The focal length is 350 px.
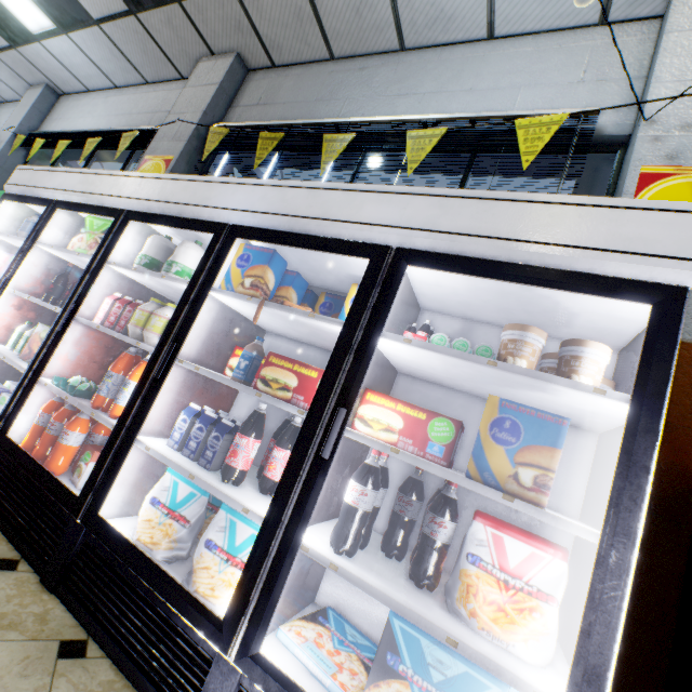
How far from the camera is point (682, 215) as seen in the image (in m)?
1.15

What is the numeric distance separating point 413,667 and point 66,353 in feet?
8.61

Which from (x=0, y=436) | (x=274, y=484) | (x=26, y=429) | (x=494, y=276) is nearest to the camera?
(x=494, y=276)

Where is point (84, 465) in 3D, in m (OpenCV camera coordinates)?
(-1.52, 0.69, 2.01)

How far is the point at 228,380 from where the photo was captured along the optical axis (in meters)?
1.67

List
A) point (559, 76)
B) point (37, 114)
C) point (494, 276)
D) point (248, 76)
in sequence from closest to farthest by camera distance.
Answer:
point (494, 276) < point (559, 76) < point (248, 76) < point (37, 114)

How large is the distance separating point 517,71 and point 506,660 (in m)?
4.06

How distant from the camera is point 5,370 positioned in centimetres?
288

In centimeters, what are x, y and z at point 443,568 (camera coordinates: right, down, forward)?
(46, 106, 164)

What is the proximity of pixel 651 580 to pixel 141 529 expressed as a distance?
2.37 m

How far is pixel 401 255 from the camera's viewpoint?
151 centimetres

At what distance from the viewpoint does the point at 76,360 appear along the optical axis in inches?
94.3

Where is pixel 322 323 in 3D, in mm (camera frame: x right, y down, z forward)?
(-109, -104, 1626)

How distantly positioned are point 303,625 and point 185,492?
2.73 feet

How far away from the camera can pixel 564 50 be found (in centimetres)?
295

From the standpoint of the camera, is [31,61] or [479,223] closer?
[479,223]

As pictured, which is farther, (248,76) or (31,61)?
(31,61)

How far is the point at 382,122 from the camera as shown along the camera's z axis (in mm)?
3271

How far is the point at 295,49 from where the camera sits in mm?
4117

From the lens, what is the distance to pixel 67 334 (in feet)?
7.58

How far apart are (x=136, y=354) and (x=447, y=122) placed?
3225mm

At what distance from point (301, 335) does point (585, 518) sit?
1651mm

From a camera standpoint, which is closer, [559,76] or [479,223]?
[479,223]
